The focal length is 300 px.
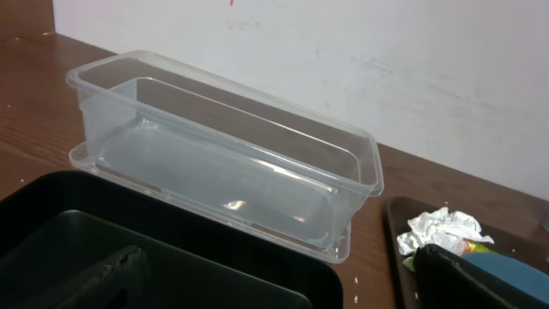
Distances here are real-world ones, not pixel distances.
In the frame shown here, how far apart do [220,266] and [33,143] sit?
26.3 cm

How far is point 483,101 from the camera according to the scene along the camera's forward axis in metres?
0.547

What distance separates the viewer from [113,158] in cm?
34.3

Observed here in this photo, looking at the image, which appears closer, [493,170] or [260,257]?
[260,257]

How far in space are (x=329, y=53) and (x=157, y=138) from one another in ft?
1.194

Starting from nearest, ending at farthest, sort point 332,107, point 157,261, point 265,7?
point 157,261
point 265,7
point 332,107

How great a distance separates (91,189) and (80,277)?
227 millimetres

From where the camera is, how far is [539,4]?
0.464 meters

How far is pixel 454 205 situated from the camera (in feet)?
1.618

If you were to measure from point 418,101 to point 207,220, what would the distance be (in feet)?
1.577

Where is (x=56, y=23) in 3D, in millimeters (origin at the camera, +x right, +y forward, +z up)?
(-443, 607, 267)

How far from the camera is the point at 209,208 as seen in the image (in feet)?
1.092

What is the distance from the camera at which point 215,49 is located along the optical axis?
1.898 feet

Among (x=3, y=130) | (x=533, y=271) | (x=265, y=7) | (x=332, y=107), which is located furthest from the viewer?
(x=332, y=107)

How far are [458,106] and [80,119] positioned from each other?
63.6 cm

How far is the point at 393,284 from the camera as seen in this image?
315 mm

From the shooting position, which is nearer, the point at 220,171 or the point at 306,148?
the point at 220,171

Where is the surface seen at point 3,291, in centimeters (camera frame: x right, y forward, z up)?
(-19.2, 21.1, -9.7)

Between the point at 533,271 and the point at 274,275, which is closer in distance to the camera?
the point at 274,275

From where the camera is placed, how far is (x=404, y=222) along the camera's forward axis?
408mm

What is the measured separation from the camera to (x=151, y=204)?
0.866ft

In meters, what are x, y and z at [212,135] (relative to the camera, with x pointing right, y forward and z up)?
(-0.058, 0.281, 0.018)

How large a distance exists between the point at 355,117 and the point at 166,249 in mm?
449
